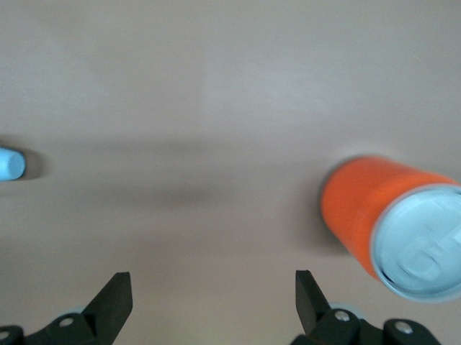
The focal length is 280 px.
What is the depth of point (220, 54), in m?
0.515
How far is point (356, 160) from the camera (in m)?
0.533
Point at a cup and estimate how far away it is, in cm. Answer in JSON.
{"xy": [11, 164], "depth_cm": 51.9}
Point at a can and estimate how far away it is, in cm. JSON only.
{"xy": [385, 223], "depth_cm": 36.8}
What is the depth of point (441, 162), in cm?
55.1
